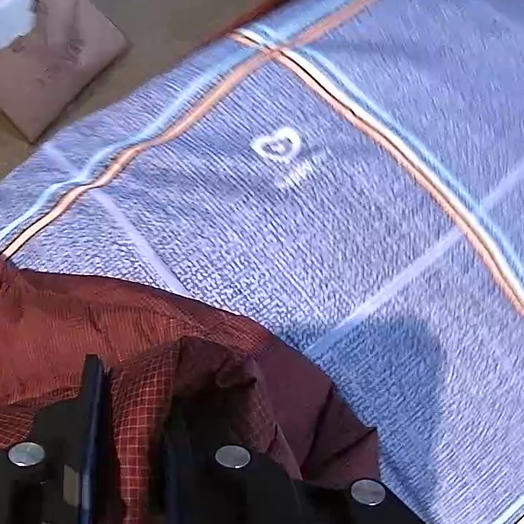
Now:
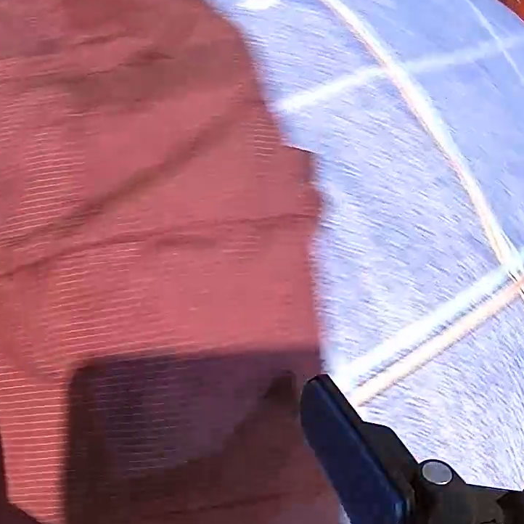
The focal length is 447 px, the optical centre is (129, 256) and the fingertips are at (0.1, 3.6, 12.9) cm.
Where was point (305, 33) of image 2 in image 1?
[362, 207]
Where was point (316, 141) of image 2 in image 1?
[387, 369]
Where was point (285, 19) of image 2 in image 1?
[337, 192]
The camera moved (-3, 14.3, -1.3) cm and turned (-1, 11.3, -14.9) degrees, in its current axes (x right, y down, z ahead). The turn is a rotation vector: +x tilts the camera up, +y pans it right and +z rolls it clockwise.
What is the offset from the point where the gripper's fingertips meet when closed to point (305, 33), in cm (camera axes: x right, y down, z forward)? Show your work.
Match in image 1: (362, 207)
Lens distortion: too large to triangulate
Depth ≈ 25.3 cm
Right of the camera ≈ 11.7 cm
Down from the camera ≈ -14.8 cm
Offset = (right, down, depth) - fingertips = (11.7, -14.8, 25.3) - (0.1, 3.6, 12.9) = (11.6, -18.4, 12.4) cm
Between the fingers? no
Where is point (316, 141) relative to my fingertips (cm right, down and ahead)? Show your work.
Match in image 1: (387, 369)
Lens distortion: too large to triangulate
Depth ≈ 22.3 cm
Right of the camera ≈ 10.2 cm
Down from the camera ≈ -6.3 cm
Offset = (right, down, depth) - fingertips = (10.2, -6.3, 22.3) - (0.1, 3.6, 12.9) = (10.1, -9.9, 9.4) cm
Between the fingers? no
